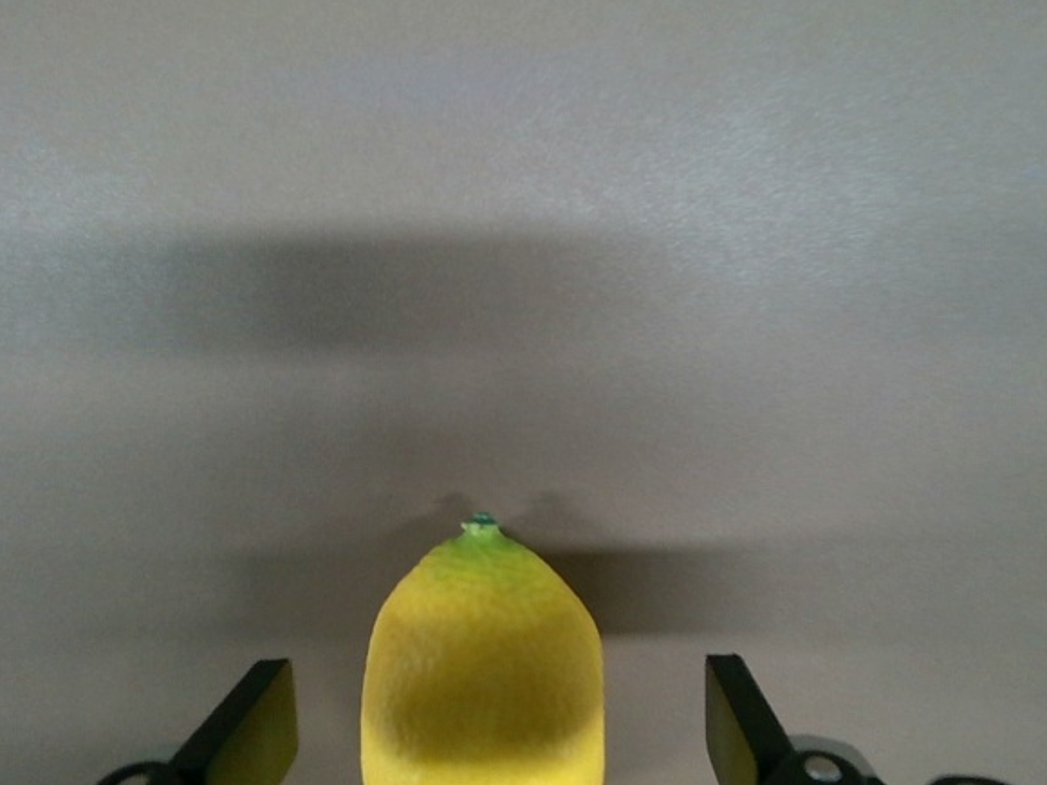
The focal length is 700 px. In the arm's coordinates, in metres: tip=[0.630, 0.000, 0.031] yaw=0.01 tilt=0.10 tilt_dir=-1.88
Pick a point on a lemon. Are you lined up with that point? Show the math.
Lemon: pixel (484, 690)
Going straight down, the gripper lands at: (501, 666)
Error right in the picture ~ -0.002 m
Error up in the picture ~ 0.004 m
Picture right, in the arm's axes = (cos(yaw), sin(yaw)) = (cos(0.01), sin(0.01)) = (1.000, 0.010)
Picture up, in the arm's axes = (-sin(yaw), cos(yaw)) = (-0.010, 1.000)
Move = error right * picture right + error up * picture up = -0.002 * (1.000, 0.010) + 0.004 * (-0.010, 1.000) = (-0.002, 0.004) m
Target = tip + move = (0.630, 0.000) + (-0.002, 0.004) = (0.628, 0.004) m
Length of the move = sqrt((-0.002)**2 + 0.004**2) = 0.004 m
Lined up (within 0.02 m)? 0.004 < 0.02, so yes
